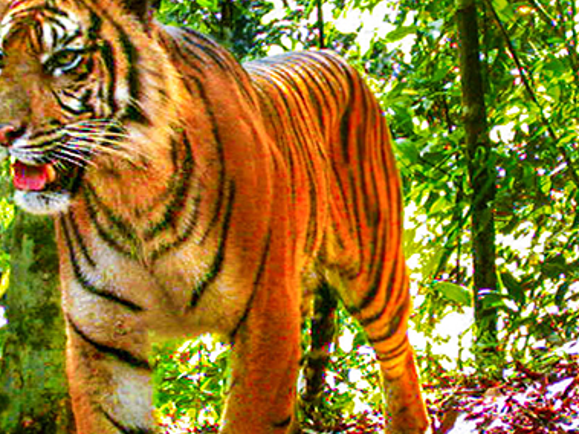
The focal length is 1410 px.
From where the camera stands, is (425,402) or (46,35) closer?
(46,35)

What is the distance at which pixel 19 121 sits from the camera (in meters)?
3.42

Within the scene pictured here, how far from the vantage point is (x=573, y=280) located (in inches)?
224

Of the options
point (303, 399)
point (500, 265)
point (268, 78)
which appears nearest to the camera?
point (268, 78)

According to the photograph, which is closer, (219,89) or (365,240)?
(219,89)

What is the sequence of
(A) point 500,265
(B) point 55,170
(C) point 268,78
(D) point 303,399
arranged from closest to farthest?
1. (B) point 55,170
2. (C) point 268,78
3. (D) point 303,399
4. (A) point 500,265

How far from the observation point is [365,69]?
7800 mm

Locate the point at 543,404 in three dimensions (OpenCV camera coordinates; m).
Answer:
(0.79, 0.58, 4.45)

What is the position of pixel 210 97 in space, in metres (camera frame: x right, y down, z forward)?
(-0.21, -0.32, 3.77)

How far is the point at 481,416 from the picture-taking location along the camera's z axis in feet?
15.1

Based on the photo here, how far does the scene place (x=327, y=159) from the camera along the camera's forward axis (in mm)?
4712

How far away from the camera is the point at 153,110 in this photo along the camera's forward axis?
3.62 m

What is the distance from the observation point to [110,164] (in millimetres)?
3579

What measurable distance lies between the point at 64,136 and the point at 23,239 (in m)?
0.73

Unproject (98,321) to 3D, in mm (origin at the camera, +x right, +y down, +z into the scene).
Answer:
(-486, 265, 3584)

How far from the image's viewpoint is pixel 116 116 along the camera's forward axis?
357 cm

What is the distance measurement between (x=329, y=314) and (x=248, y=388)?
1816mm

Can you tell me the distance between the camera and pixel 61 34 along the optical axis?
11.4ft

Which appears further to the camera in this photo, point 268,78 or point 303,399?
point 303,399

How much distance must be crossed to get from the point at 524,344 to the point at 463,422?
1114 millimetres

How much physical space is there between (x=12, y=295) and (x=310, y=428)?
149cm

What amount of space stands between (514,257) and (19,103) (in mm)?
3310

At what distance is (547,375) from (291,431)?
1.20 m
